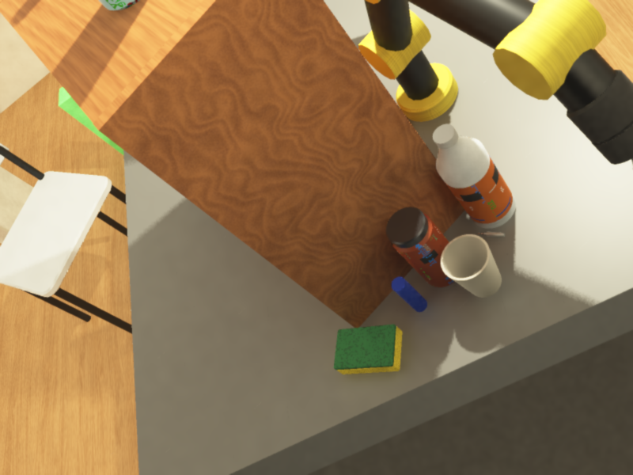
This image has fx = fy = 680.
I need to know if the surface at column 619, row 106 is closer than 34 cm to the camera.
A: No B: Yes
Answer: A
What's the camera's distance to the sponge seen at column 368, row 349?
A: 38.5 cm B: 98.2 cm C: 61.5 cm
Answer: B
Please tell me the depth of the bottle seen at column 473, row 178 as seen from the camera.
A: 90.2 cm B: 182.4 cm
Answer: A
